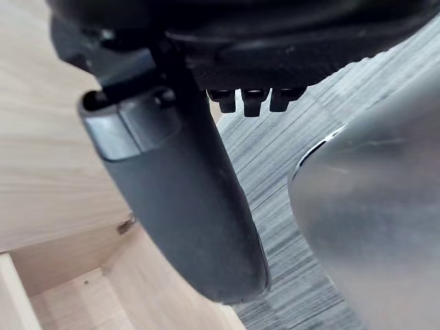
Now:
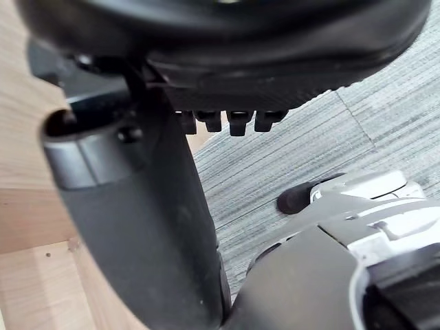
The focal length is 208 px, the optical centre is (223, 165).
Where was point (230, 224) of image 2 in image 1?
hidden
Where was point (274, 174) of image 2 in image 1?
[262, 176]
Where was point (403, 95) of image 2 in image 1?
[368, 75]
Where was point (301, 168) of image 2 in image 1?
[285, 165]
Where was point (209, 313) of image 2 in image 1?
on the gripper
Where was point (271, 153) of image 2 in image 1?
[255, 157]
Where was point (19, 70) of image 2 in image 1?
out of view
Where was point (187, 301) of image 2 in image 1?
on the gripper
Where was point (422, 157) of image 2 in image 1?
hidden
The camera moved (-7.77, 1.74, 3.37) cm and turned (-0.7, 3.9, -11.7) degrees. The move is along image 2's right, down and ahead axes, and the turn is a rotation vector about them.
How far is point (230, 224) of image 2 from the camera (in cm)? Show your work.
Match in image 1: hidden, so can't triangulate
Depth: about 60.5 cm
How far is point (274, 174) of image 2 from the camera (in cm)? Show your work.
Match in image 1: (262, 176)
Lens distortion: small
Corrected for the turn = (262, 176) rotated by (0.7, -3.9, 11.7) degrees = (245, 180)
Parallax in x = 245 - 274 = -29 px
Pixels from centre = 245 - 223 = 22 px
Depth = (focal length * move right - pixels from centre * move ahead) / parallax = (208 * (-7.77) - 22 * 3.37) / (-29) = (-1616.16 - 74.14) / (-29) = -1690.3 / (-29) = 58.3 cm
